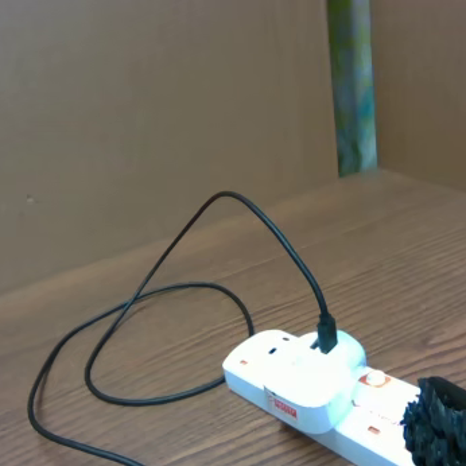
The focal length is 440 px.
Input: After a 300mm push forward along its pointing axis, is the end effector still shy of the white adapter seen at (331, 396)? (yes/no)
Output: no
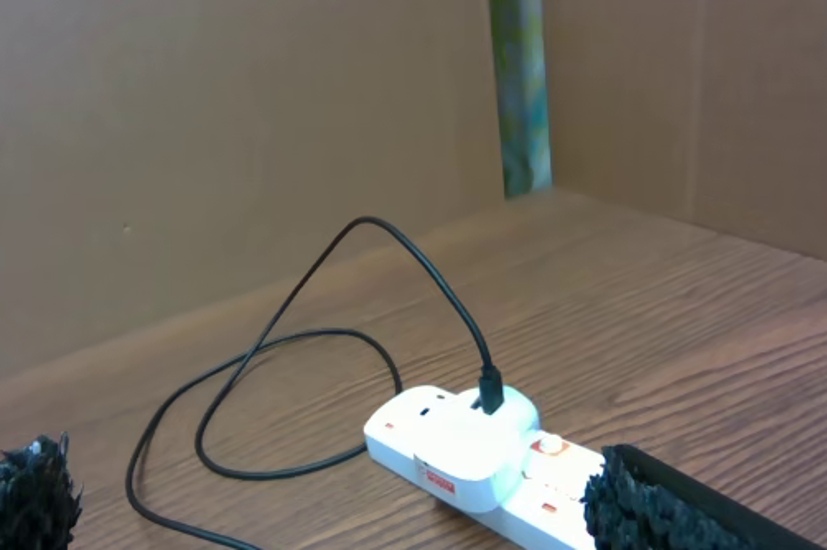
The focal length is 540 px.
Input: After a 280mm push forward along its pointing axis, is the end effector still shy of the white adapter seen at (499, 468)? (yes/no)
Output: no
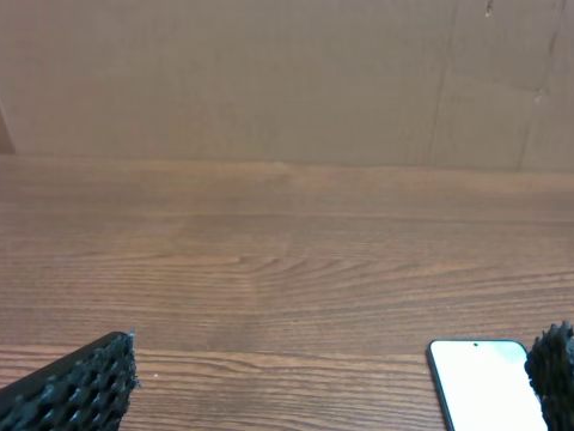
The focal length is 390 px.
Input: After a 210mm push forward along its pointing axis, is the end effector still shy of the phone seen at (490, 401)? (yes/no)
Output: no
